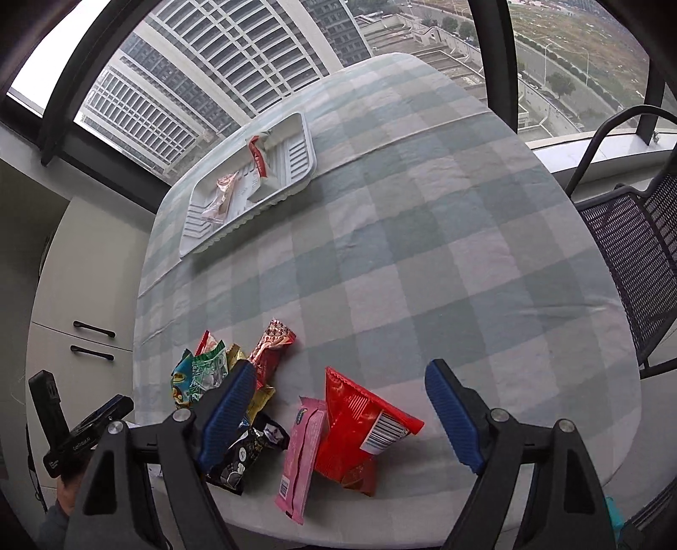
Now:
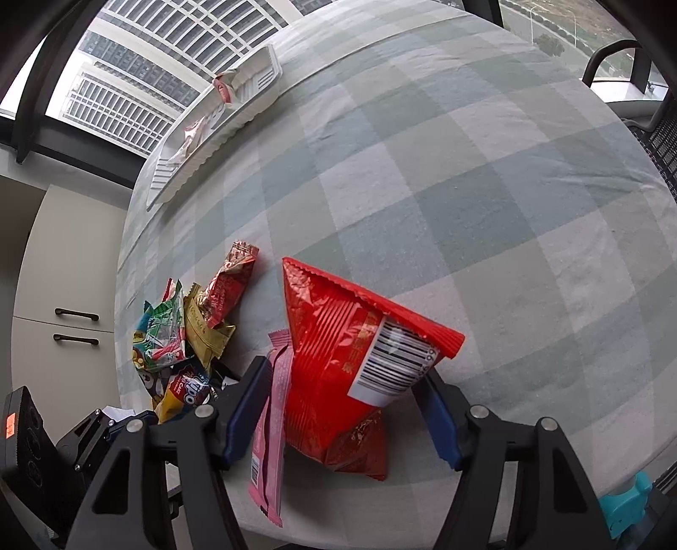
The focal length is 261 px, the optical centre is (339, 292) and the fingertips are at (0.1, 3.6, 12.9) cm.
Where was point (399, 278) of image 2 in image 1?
[393, 374]
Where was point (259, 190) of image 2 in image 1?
[293, 279]
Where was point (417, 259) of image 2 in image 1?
[406, 364]
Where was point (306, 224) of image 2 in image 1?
[331, 322]
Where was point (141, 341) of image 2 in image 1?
[183, 382]
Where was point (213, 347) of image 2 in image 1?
[255, 401]
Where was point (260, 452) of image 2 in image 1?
[291, 475]
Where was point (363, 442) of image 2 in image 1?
[362, 472]
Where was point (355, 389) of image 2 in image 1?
[363, 445]
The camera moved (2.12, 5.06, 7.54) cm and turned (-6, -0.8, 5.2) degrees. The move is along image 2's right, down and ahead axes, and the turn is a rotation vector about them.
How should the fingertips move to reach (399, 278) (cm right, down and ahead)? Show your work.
In image 1: (393, 374)
Lens distortion: too large to triangulate
Depth by eye: about 14.0 cm
Right of the camera = (x - centre x) * depth / focal length = (399 - 339) * 14.0 / 261 = 3.2 cm
Down from the camera = (y - centre y) * depth / focal length = (278 - 292) * 14.0 / 261 = -0.8 cm
Offset = (right, down, depth) - fingertips = (3.2, -0.8, 14.0) - (0.1, 3.6, 12.9) = (3.1, -4.4, 1.1) cm
Would closing now pinch that exact spot? no
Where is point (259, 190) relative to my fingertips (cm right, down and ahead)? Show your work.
In image 1: (293, 279)
Lens distortion: too large to triangulate
Depth by eye: about 21.1 cm
Right of the camera: about -7.1 cm
Down from the camera: about -9.0 cm
Offset = (right, down, depth) - fingertips = (-7.1, -9.0, 21.1) - (0.1, 3.6, 12.9) = (-7.2, -12.6, 8.2) cm
Would closing now pinch that exact spot? no
